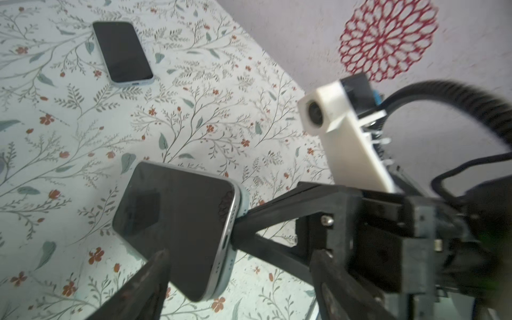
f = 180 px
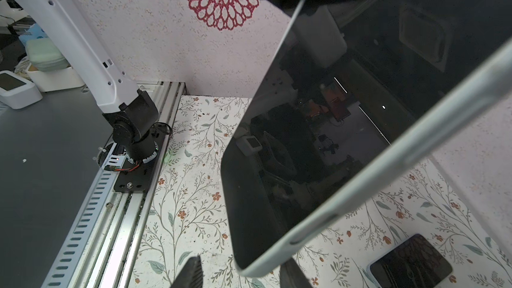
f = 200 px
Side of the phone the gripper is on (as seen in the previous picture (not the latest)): right
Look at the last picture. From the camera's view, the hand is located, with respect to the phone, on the left.
